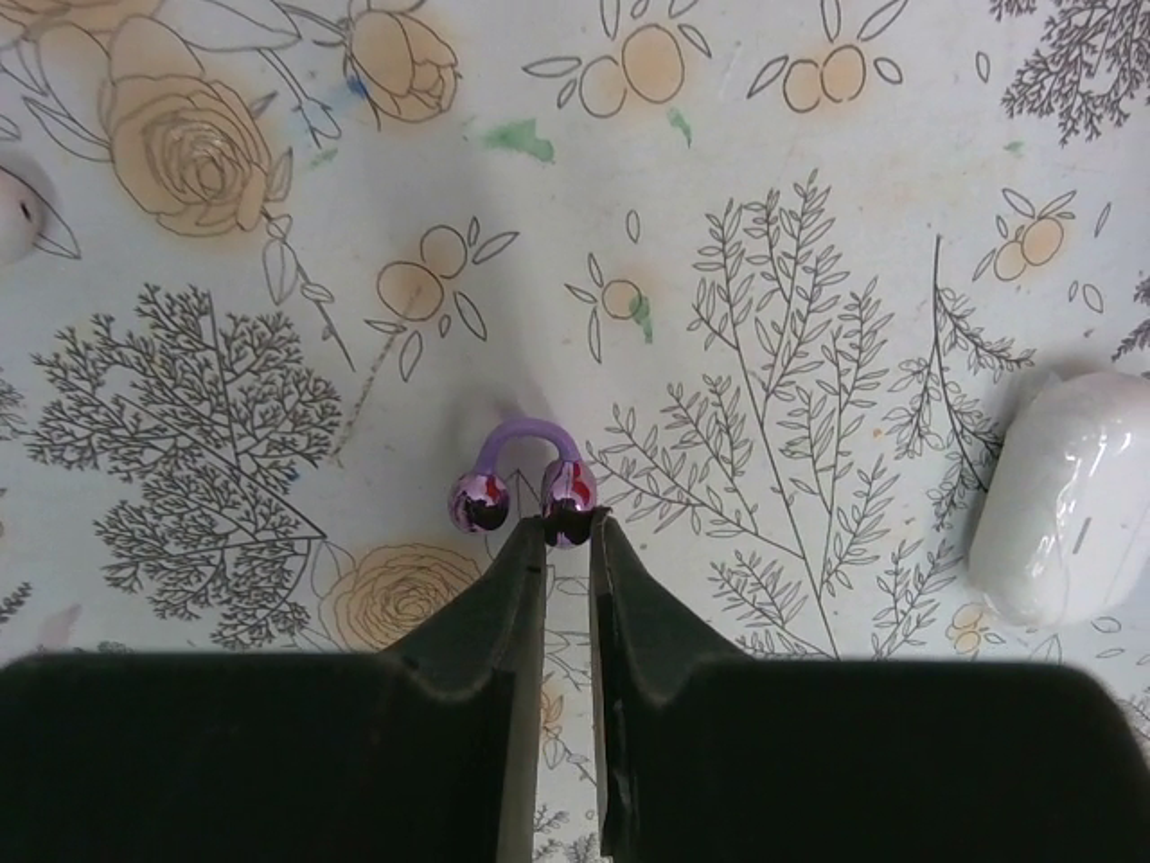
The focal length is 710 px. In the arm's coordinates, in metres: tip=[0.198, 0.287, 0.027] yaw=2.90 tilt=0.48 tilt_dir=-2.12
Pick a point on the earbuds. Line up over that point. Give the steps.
Earbuds: pixel (486, 489)
Going straight down, the gripper lands at: (569, 530)
Offset right in the picture ≈ -0.017 m
Offset up in the picture ≈ 0.009 m
Picture right, in the arm's axes = (cos(yaw), sin(yaw)) = (cos(2.90), sin(2.90)) = (-0.971, 0.239)
Picture up, in the arm's axes = (-sin(yaw), cos(yaw)) = (-0.239, -0.971)
Move = offset right × picture right + offset up × picture up = -0.017 × (-0.971, 0.239) + 0.009 × (-0.239, -0.971) = (0.014, -0.013) m
Goal = tip + move = (0.198, 0.287) + (0.014, -0.013) = (0.212, 0.274) m
Distance to move = √(0.014² + (-0.013)²) = 0.019 m
Already lined up (within 0.02 m)? 0.019 < 0.02, so yes
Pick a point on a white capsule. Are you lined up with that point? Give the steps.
White capsule: pixel (1061, 500)
Going straight down, the gripper lands at: (569, 530)
Offset right in the picture ≈ 0.111 m
Offset up in the picture ≈ 0.001 m
Picture right, in the arm's axes = (cos(yaw), sin(yaw)) = (cos(2.90), sin(2.90)) = (-0.971, 0.239)
Picture up, in the arm's axes = (-sin(yaw), cos(yaw)) = (-0.239, -0.971)
Move = offset right × picture right + offset up × picture up = 0.111 × (-0.971, 0.239) + 0.001 × (-0.239, -0.971) = (-0.108, 0.026) m
Goal = tip + move = (0.198, 0.287) + (-0.108, 0.026) = (0.090, 0.313) m
Distance to move = √((-0.108)² + 0.026²) = 0.111 m
Lined up (within 0.02 m)? 0.111 ≥ 0.02, so no
